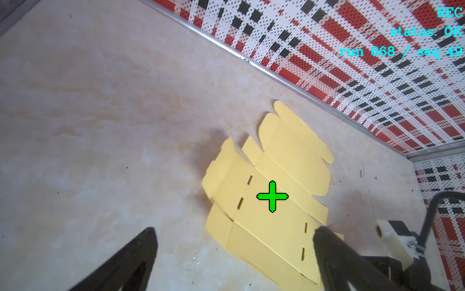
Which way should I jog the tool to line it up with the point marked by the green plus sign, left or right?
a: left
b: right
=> b
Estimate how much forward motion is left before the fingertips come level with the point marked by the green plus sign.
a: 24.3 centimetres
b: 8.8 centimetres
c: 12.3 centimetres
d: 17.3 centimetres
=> d
